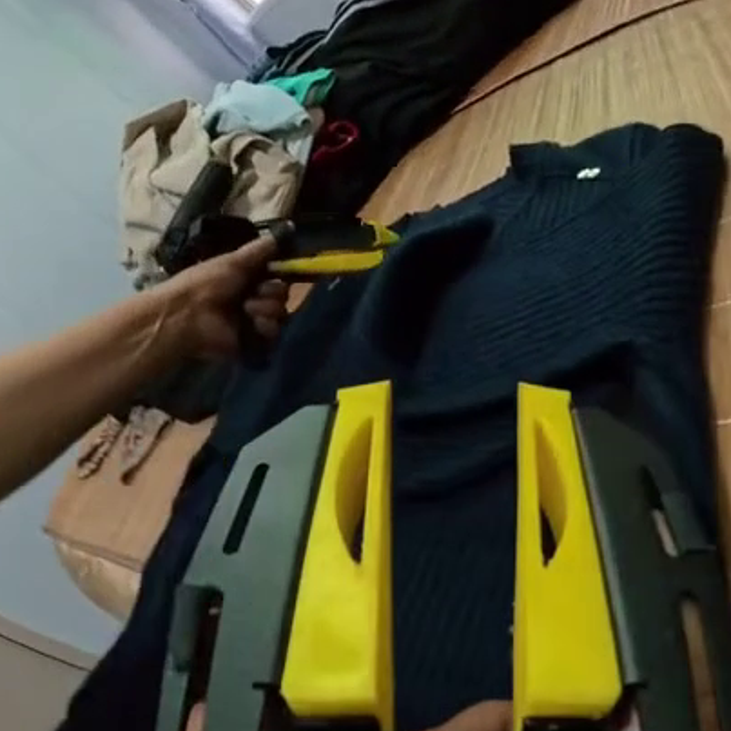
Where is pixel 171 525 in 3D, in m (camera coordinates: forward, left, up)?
(0.494, 0.206, -0.159)

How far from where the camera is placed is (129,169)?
915 mm

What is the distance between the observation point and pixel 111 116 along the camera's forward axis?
211.4 centimetres

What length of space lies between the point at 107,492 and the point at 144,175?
58.0cm

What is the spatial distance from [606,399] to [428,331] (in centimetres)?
14.9

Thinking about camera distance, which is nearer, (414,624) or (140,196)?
(414,624)

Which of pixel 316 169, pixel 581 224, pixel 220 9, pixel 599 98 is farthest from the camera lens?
pixel 220 9

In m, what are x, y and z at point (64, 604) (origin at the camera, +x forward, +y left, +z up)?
(1.691, 1.228, -0.891)

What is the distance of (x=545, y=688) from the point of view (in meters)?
0.055

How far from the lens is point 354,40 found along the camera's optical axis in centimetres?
78.7

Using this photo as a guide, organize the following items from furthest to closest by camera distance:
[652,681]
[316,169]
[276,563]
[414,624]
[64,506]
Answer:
[64,506]
[316,169]
[414,624]
[276,563]
[652,681]

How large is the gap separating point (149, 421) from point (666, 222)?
0.862m

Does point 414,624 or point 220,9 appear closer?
point 414,624

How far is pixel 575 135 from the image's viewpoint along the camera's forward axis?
420mm

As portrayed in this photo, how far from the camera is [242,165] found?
748mm

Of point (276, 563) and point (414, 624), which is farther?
point (414, 624)

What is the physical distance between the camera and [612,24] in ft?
1.735

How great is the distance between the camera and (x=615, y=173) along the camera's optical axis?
1.017ft

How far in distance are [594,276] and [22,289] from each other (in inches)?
85.36

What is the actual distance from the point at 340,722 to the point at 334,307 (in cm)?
47.0

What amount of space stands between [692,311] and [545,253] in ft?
0.418

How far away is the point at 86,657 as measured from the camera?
166.2cm

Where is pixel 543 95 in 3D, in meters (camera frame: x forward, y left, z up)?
(0.533, -0.199, 0.327)
